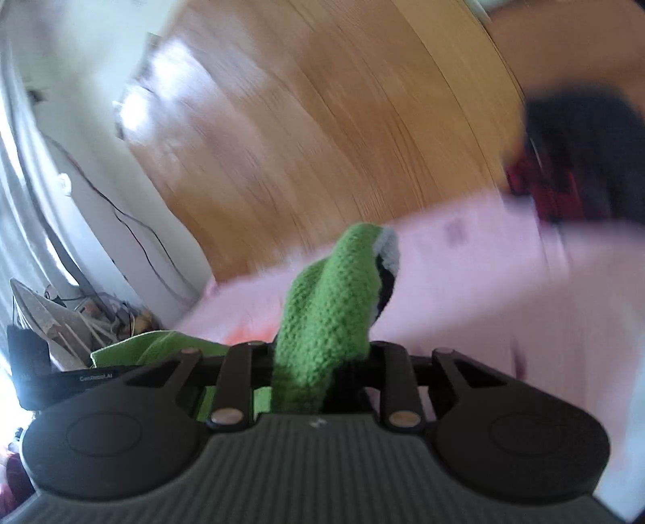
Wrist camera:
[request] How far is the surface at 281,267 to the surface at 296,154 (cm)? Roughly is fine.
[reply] roughly 24 cm
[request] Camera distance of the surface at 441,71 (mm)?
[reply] The camera is 335 mm from the surface at 441,71.
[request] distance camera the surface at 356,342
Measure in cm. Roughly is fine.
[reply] 9 cm, roughly.
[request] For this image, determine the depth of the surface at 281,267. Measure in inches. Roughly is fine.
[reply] Maybe 24 in.
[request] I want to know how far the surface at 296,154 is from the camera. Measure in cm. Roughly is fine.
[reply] Close to 49 cm.
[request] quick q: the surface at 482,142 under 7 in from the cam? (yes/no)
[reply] No
